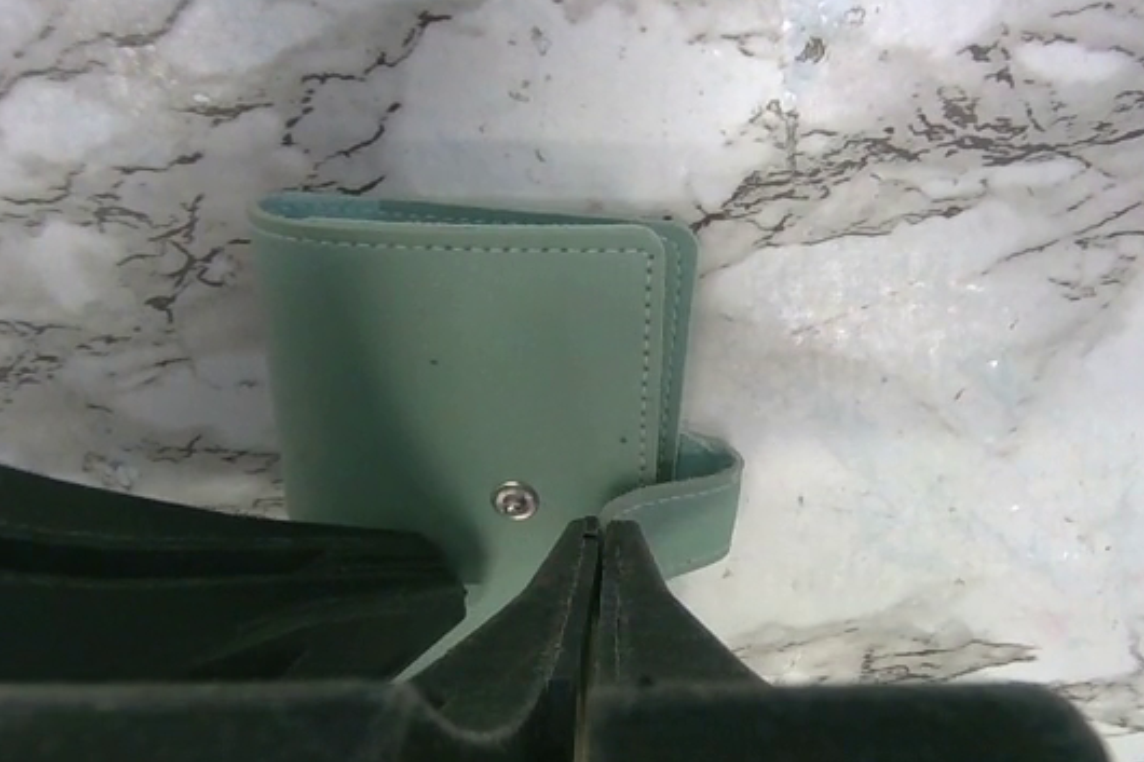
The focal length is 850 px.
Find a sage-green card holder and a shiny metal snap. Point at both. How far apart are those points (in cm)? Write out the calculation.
Sage-green card holder: pixel (480, 361), depth ≈ 14.5 cm
Shiny metal snap: pixel (514, 499), depth ≈ 15.9 cm
Offset in the image plane ≈ 2.5 cm
Depth offset = 15.9 - 14.5 = 1.4 cm
Total distance = sqrt(offset in the image plane^2 + depth offset^2) = sqrt(2.5^2 + 1.4^2) = 2.9 cm
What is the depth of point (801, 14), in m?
0.139
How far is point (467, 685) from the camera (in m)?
0.079
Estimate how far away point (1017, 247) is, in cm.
15.5
